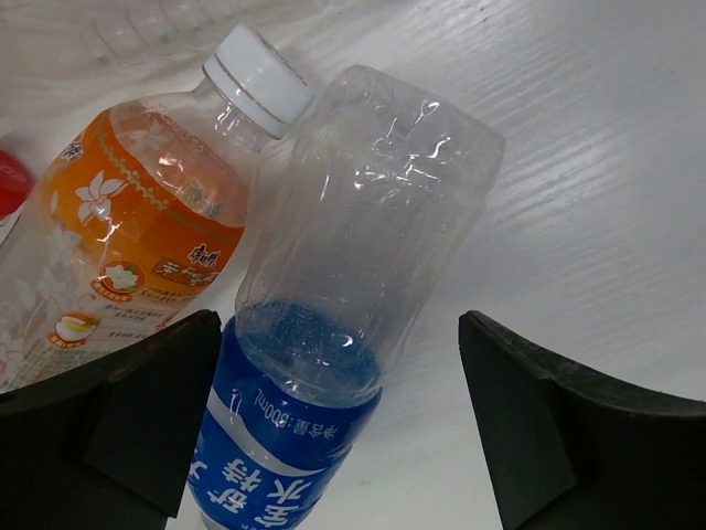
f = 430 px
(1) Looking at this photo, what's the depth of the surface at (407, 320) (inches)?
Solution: Roughly 7 inches
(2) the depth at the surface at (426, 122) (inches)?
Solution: Roughly 6 inches
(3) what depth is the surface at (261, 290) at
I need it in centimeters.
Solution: Roughly 18 centimeters
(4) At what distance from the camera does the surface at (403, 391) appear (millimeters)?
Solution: Roughly 203 millimeters
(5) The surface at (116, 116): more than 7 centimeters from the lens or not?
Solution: Yes
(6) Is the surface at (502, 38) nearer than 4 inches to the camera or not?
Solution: No
